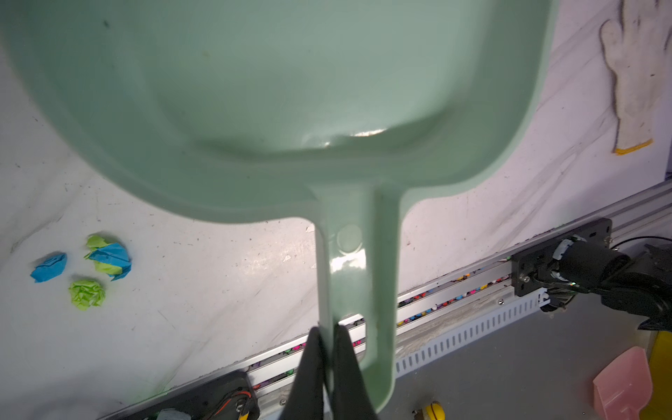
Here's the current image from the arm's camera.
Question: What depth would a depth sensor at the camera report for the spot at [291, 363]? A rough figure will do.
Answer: around 30 centimeters

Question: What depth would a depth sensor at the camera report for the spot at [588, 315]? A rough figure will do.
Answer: around 45 centimeters

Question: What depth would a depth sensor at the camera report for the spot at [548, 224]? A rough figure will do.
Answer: around 37 centimeters

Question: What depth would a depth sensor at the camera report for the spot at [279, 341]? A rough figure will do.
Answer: around 29 centimeters

